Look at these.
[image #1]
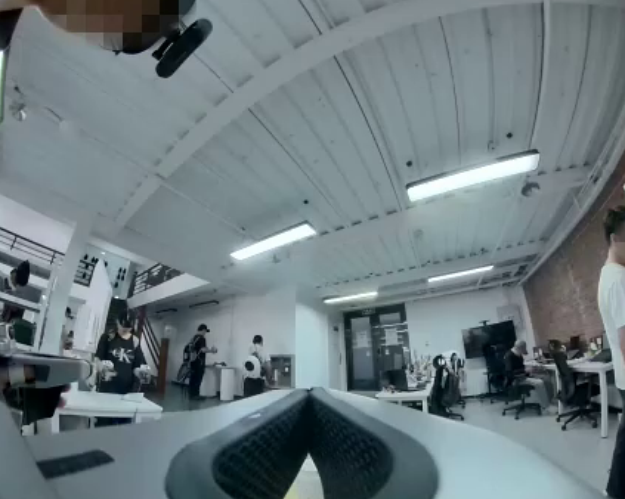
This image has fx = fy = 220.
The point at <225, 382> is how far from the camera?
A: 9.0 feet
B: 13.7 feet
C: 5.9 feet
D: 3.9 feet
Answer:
B
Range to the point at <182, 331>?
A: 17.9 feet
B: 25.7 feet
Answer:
A
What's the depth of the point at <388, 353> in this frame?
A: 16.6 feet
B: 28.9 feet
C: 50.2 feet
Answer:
A
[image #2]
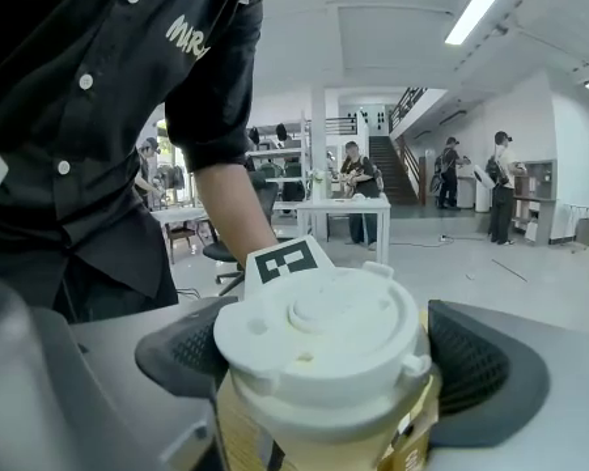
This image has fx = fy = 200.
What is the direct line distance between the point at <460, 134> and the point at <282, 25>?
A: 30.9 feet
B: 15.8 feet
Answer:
B
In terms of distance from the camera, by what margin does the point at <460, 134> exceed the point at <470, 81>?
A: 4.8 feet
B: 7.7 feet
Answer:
A
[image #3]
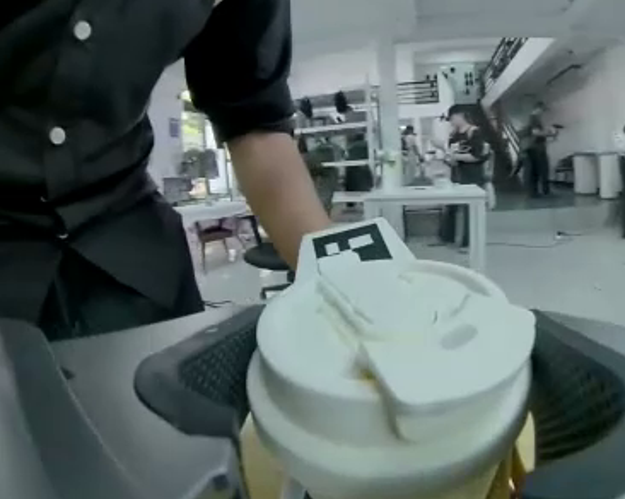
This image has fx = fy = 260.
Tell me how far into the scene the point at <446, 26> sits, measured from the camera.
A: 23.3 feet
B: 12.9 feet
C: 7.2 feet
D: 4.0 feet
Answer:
C
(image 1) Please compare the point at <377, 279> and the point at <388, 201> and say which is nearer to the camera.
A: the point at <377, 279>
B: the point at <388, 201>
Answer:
B
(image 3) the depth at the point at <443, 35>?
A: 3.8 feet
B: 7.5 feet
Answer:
B
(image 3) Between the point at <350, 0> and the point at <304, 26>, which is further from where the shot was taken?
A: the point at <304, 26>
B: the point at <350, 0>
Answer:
A
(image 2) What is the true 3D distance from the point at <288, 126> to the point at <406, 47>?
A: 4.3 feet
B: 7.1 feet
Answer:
B
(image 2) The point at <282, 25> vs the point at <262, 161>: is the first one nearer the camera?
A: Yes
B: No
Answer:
A
